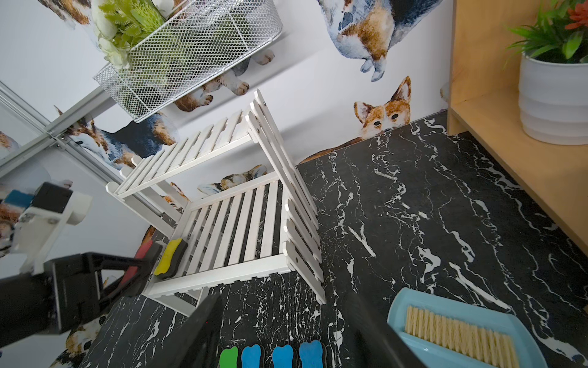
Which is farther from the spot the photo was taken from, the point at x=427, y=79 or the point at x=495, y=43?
The point at x=427, y=79

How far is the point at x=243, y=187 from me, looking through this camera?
About 45.9 cm

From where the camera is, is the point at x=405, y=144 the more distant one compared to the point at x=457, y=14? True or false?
True

